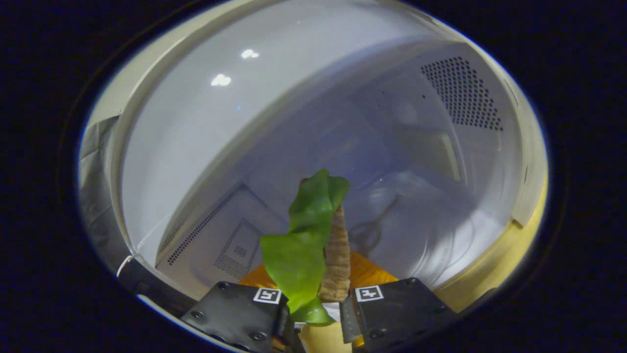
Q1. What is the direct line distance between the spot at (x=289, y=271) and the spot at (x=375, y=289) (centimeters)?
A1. Roughly 5.4 centimeters

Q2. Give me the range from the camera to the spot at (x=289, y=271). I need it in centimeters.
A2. Roughly 5.8 centimeters

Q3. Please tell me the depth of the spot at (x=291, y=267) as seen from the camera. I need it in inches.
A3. Roughly 2.4 inches

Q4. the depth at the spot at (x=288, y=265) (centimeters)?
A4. Roughly 6.0 centimeters

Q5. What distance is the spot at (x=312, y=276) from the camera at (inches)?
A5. Roughly 2.3 inches

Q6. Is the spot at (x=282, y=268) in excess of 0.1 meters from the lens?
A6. No

